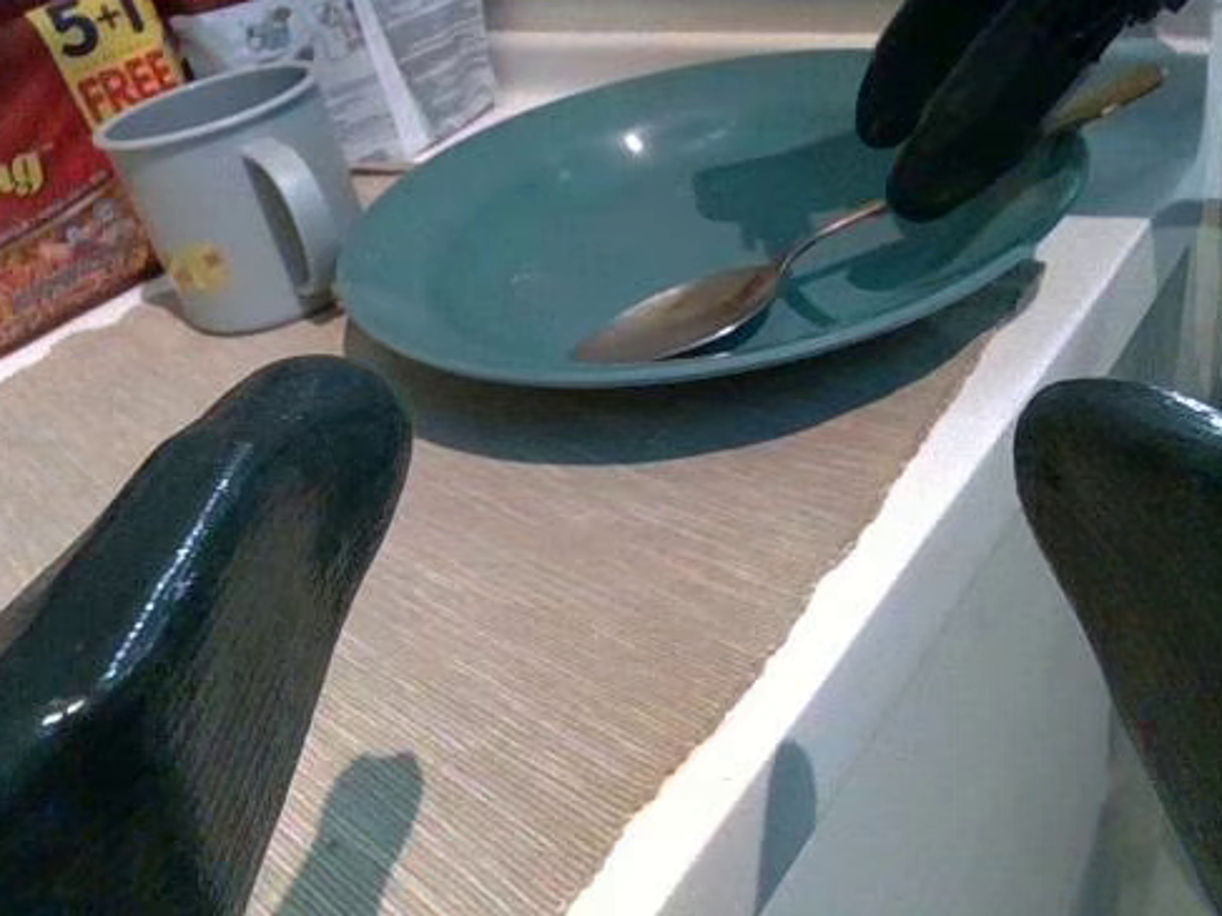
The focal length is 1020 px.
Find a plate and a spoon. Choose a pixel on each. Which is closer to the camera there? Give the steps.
Plate: at (623, 191), depth ≈ 38.6 cm
Spoon: at (691, 317), depth ≈ 29.5 cm
Depths: 29.5 < 38.6
Closer: spoon
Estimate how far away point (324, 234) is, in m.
0.332
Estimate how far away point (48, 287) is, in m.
0.401
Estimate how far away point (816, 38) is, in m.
0.431
